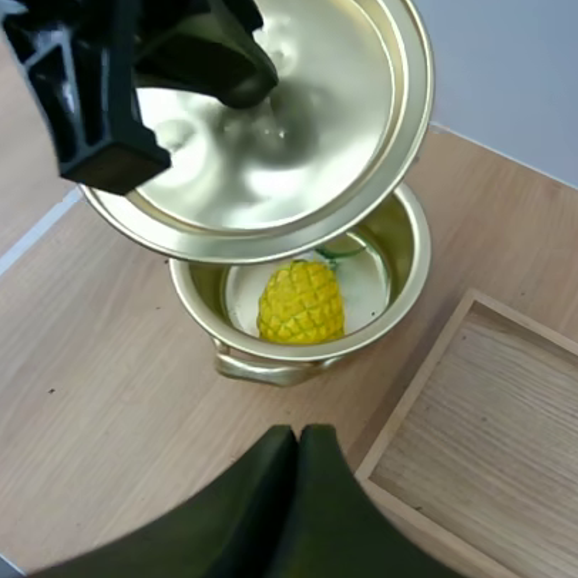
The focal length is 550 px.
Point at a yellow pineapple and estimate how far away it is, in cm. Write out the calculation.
Pixel: (299, 308)
Edge pixels: (259, 302), (342, 302)
Span in pixels = 342 - 259 = 83 px
True span ~ 5.3 cm
Depth = focal length * true span / span in pixels = 550 * 5.3 / 83 = 35.1 cm
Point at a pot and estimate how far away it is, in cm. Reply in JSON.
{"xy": [382, 278], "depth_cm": 41.9}
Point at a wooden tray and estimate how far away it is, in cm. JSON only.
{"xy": [544, 470], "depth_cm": 35.0}
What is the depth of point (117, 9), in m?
0.138
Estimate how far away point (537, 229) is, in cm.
44.7
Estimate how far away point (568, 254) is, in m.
0.437
